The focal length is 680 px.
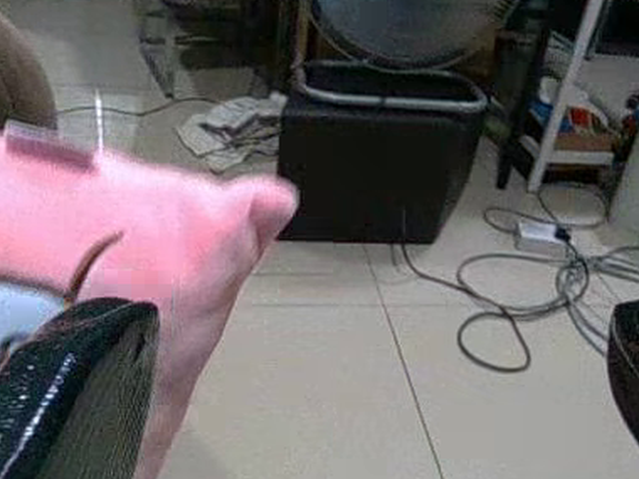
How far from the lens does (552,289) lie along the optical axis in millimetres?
1457

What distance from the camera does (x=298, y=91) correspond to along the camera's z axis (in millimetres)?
1420

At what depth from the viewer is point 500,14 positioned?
1.347 meters

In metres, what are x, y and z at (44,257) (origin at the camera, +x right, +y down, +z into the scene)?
(-0.101, 0.007, 0.253)

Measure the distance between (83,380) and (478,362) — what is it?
1239 millimetres

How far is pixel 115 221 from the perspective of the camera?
0.272 meters

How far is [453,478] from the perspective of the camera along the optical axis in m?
1.034

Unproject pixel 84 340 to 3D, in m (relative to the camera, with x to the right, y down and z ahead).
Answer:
(-0.026, 0.011, 0.077)

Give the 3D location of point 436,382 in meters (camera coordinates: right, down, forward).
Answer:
(0.203, 0.252, 1.198)

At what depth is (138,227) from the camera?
0.276 metres

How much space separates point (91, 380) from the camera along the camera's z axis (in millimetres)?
75

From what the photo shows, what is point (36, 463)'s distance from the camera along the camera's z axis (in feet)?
0.207

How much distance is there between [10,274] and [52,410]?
0.197 meters

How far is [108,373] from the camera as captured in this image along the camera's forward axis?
8.0cm
